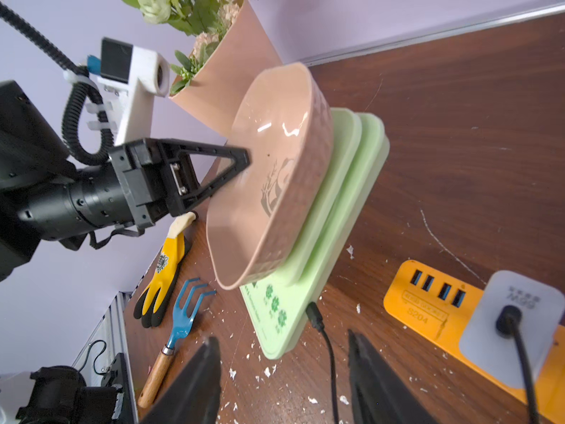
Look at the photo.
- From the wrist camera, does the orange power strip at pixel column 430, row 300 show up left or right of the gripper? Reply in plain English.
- My answer: right.
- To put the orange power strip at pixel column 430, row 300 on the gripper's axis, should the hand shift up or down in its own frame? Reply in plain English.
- Shift down.
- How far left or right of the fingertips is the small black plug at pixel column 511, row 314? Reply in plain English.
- From here, 106 mm right.
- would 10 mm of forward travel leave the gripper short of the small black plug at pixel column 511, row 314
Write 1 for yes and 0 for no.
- 1
